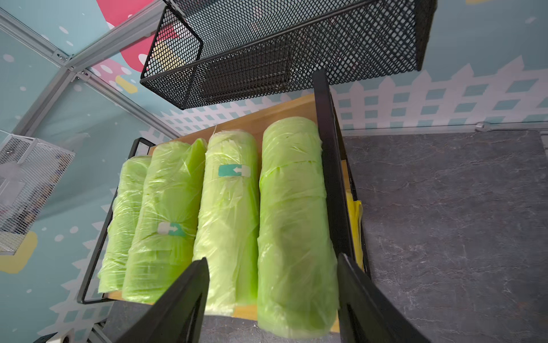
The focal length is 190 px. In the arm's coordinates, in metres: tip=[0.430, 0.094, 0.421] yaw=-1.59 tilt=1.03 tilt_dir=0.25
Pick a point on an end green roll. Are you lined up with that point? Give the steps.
End green roll: pixel (296, 207)
Going straight down, the gripper lands at: (286, 276)
Offset right in the image ≈ 0.008 m
Offset up in the image ≈ 0.039 m
Image right, in the arm's axes = (cos(yaw), sin(yaw)) = (cos(-1.59), sin(-1.59)) = (-0.019, -1.000)
Image up, in the arm's axes = (-sin(yaw), cos(yaw)) = (1.000, -0.019)
Move = offset right * image right + offset up * image up = 0.008 * (-0.019, -1.000) + 0.039 * (1.000, -0.019) = (0.039, -0.009) m
Target = tip + move = (0.430, 0.094) + (0.039, -0.009) = (0.469, 0.085) m
Length of the move = sqrt(0.039^2 + (-0.009)^2) = 0.040 m
Lined up (within 0.02 m)? 0.040 >= 0.02, so no
